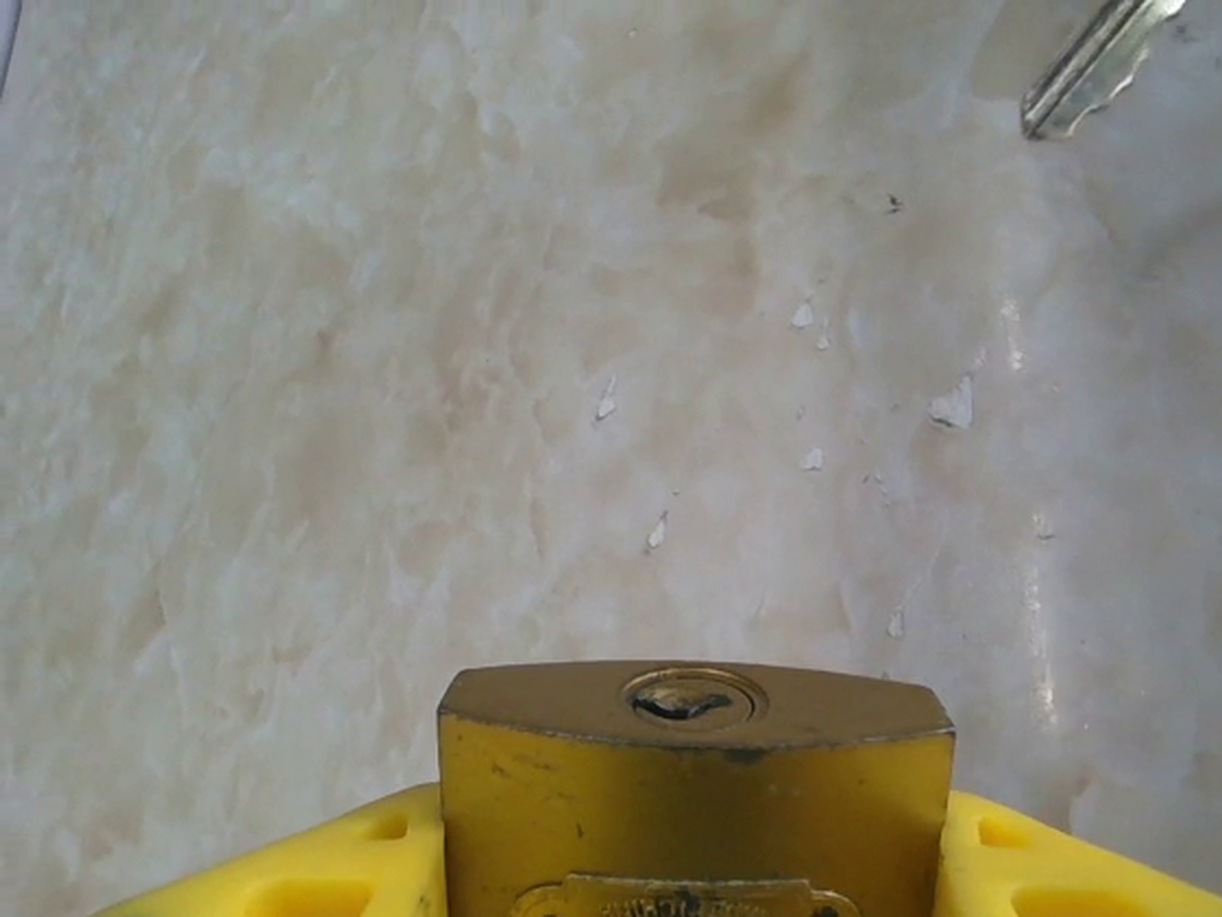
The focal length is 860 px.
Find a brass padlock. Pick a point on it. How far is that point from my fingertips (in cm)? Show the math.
Where the fingertips would meet: pixel (689, 842), depth ≈ 9.4 cm
Brass padlock: pixel (693, 848), depth ≈ 7.4 cm
Forward = object depth - fingertip depth = 7.4 - 9.4 = -2.0 cm
Right of the fingertips ≈ 0.0 cm
Down from the fingertips ≈ -0.7 cm
Straight-line distance = sqrt(forward^2 + right^2 + down^2) = sqrt((-2.0)^2 + 0.0^2 + (-0.7)^2) = 2.1 cm
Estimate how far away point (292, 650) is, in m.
0.333
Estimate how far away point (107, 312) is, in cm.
45.3
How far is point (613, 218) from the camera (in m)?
0.312
